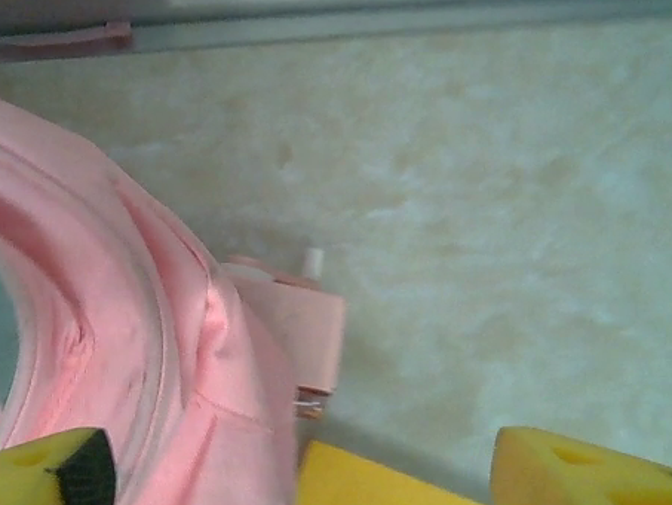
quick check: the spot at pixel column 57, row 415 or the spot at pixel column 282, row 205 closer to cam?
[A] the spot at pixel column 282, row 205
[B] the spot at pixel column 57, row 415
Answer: B
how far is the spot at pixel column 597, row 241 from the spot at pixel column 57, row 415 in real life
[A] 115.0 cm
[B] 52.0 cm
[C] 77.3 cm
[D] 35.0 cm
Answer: D
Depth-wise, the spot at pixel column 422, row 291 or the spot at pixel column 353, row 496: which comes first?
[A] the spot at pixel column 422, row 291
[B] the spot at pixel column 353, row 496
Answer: B
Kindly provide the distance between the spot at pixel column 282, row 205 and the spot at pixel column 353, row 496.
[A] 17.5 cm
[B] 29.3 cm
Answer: A
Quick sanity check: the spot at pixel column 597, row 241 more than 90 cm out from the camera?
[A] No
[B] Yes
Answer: A
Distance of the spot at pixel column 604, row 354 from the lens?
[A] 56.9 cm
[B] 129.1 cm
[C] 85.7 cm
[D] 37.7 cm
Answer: D
